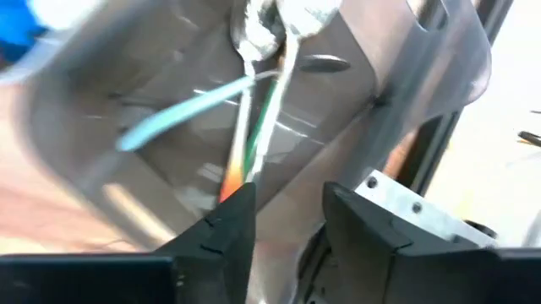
Input: Could you estimate how far point (42, 85) is from the camera (cm)? Leave out the unit.
Output: 15.1
Input: How much more depth does point (199, 118) have than point (247, 271) (cm)? Leave out the unit.
Output: 9.7
Input: In this picture, how far from the camera is point (14, 131) (cm)? Leave out the unit.
Output: 15.0
Input: How far off is point (259, 67) from whoever took this picture (cm)? Leave out the unit.
Output: 18.5
